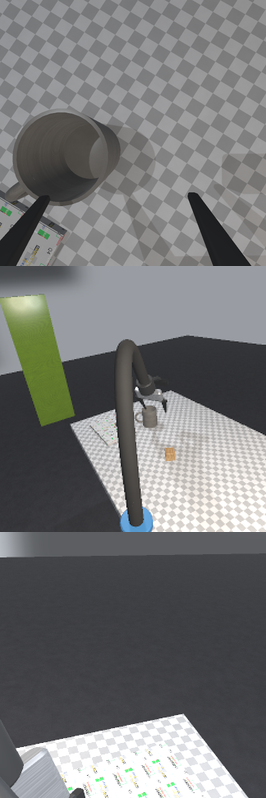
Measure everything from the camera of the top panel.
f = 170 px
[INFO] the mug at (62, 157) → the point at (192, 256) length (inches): 7.5
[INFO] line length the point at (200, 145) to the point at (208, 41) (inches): 5.1
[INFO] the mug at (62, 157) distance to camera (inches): 8.0
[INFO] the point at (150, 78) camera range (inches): 8.4
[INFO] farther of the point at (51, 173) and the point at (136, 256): point at (136, 256)
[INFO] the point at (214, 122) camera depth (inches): 8.2
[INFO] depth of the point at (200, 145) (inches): 8.1
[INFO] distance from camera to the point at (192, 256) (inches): 7.8
